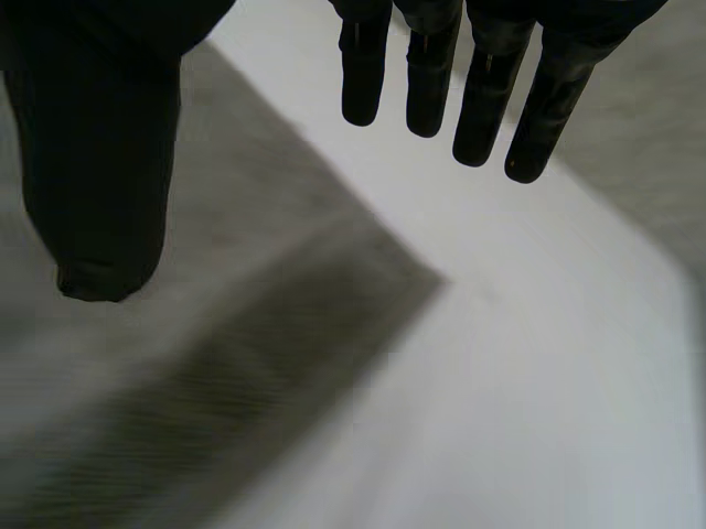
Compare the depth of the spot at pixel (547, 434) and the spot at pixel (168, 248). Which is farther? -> The spot at pixel (547, 434)
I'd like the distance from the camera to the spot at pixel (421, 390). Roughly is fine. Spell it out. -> Eleven inches
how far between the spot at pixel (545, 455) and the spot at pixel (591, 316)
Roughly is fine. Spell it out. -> Seven inches
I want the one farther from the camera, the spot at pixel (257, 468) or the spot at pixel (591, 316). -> The spot at pixel (591, 316)
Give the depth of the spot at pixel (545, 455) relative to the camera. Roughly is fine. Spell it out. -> Eleven inches
